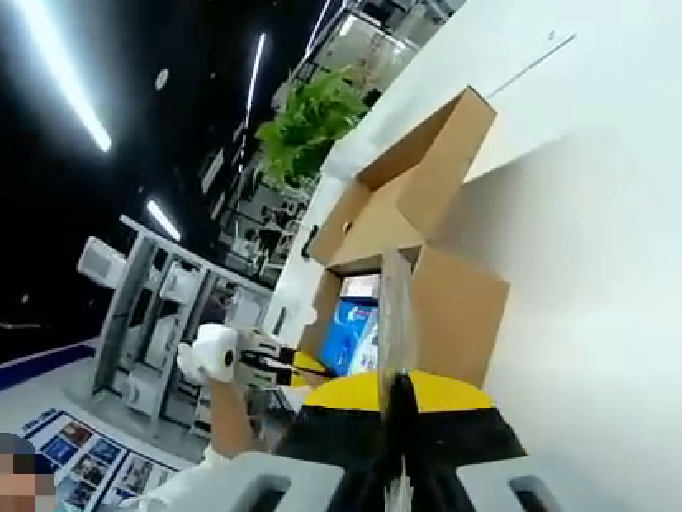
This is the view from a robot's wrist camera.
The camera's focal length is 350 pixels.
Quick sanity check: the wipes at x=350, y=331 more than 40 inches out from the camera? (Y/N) N
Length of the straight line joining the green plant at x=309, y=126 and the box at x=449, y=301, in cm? 71 centimetres
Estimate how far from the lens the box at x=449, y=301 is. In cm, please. 24 centimetres
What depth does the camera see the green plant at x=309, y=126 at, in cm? 83 centimetres
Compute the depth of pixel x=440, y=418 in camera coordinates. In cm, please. 8 centimetres
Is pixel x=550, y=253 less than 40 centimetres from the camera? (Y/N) Y
